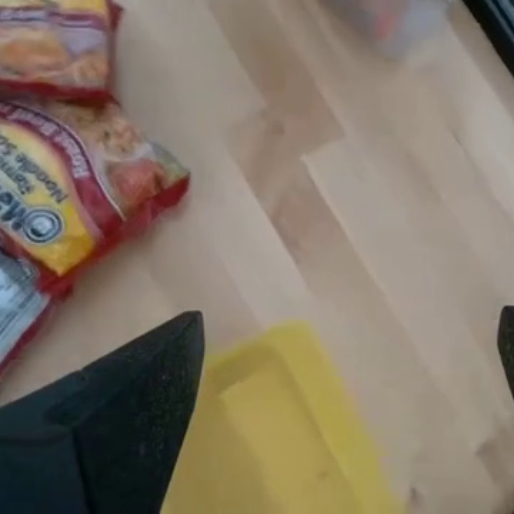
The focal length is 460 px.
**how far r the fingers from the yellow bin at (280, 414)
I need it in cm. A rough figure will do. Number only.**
23

